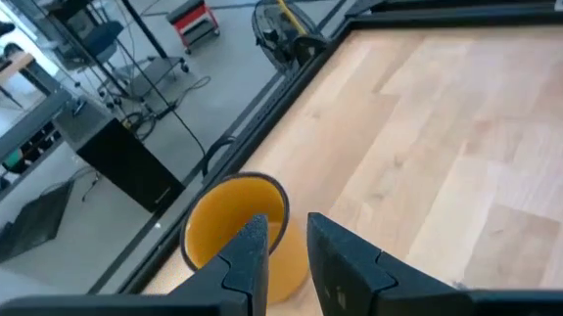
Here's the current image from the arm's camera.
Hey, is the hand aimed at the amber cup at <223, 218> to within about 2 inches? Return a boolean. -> false
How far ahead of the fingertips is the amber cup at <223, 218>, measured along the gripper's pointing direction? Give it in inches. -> 8.1 inches from the fingertips.
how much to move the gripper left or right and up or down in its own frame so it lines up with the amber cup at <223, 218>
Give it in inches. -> Go 1.8 inches to the left and 4.4 inches down.
